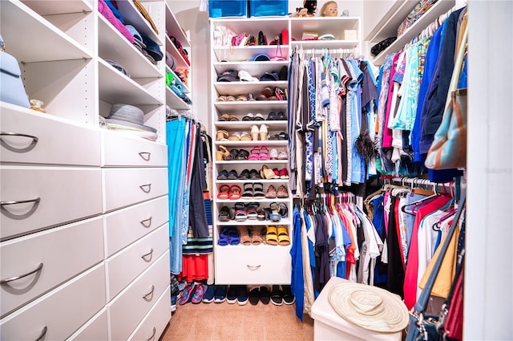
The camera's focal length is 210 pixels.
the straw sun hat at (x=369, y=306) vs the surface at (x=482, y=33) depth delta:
52.2 cm.
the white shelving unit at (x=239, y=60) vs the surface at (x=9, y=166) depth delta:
115.1 cm.
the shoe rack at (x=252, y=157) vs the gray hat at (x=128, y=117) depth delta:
53.6 cm.
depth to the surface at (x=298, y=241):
156.6 cm.
